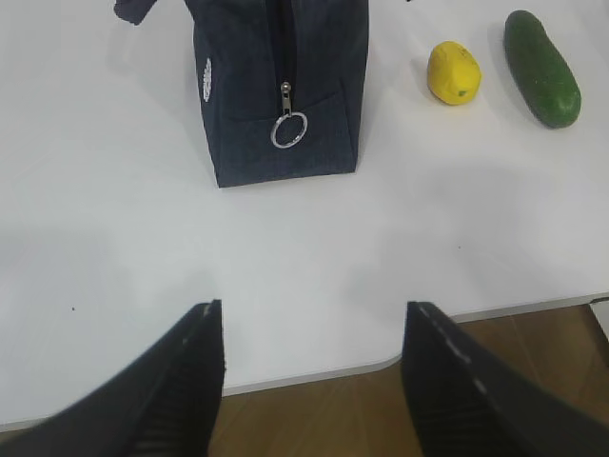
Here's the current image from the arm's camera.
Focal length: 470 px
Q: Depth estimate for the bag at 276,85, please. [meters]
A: ~0.361 meters
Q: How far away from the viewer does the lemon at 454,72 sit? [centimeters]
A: ~46.6 centimeters
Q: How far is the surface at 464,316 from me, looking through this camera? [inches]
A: ~14.4 inches
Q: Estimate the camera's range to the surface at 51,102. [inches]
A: ~19.7 inches
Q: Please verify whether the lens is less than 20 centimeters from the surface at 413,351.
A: yes
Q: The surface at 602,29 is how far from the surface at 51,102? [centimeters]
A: ~62.9 centimeters
